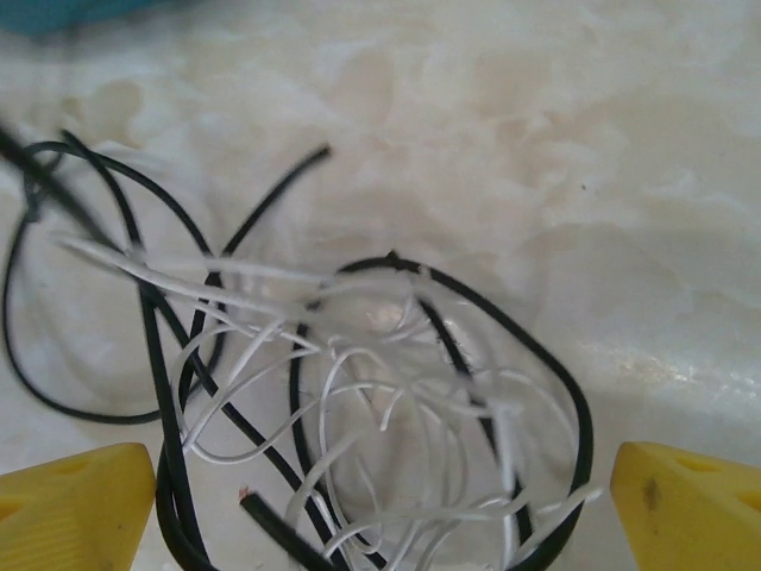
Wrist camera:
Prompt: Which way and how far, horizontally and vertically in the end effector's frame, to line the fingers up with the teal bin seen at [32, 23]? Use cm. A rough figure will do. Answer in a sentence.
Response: The sideways and vertical offset from the gripper's axis to the teal bin seen at [32, 23] is 13 cm to the left and 9 cm up.

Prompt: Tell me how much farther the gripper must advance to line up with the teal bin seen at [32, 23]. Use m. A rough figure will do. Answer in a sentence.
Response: Depth-wise, along the approach, the teal bin seen at [32, 23] lies in front of the fingers by 0.13 m.

